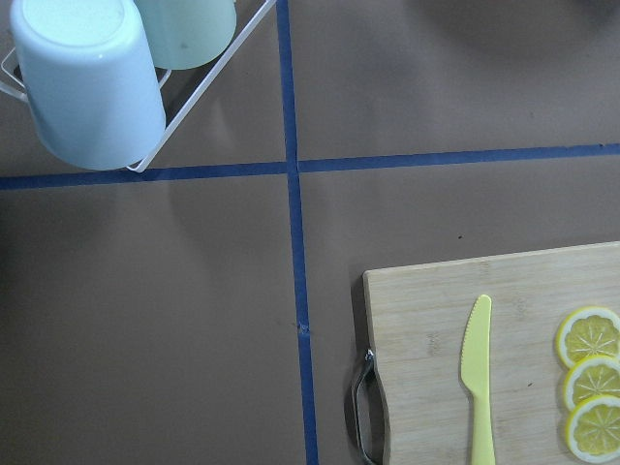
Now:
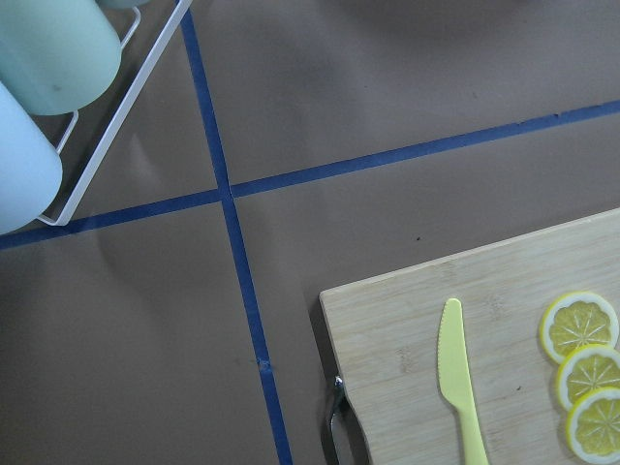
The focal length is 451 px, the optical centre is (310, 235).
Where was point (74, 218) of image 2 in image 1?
[149, 167]
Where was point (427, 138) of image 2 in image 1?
[483, 146]
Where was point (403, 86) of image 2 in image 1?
[469, 96]
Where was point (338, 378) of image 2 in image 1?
[370, 351]
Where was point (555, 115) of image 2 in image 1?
[600, 145]
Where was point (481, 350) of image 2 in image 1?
[502, 345]
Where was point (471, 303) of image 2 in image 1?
[500, 302]
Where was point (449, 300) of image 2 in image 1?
[481, 296]
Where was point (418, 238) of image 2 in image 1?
[460, 236]
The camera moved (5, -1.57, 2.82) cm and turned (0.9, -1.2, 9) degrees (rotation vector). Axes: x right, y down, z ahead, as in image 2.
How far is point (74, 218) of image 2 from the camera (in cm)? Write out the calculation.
In image 1: (149, 167)
Lens distortion: small
With the camera's turn undone = (149, 167) rotated by (-0.9, 1.2, -9) degrees = (152, 200)
Disparity in x = 152 - 74 = 78 px
Pixels from centre = 152 - 310 = -158 px
Depth = (focal length · move right - pixels from centre · move ahead) / disparity = (451 · 5 - (-158) · 2.82) / 78 = (2255 - (-445.56)) / 78 = 2700.56 / 78 = 34.6 cm
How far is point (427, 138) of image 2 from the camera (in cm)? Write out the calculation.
In image 1: (483, 146)
Lens distortion: small
With the camera's turn undone = (483, 146) rotated by (-0.9, 1.2, -9) degrees = (478, 126)
Disparity in x = 478 - 427 = 51 px
Pixels from centre = 478 - 310 = 168 px
Depth = (focal length · move right - pixels from centre · move ahead) / disparity = (451 · 5 - 168 · 2.82) / 51 = (2255 - 473.76) / 51 = 1781.24 / 51 = 34.9 cm
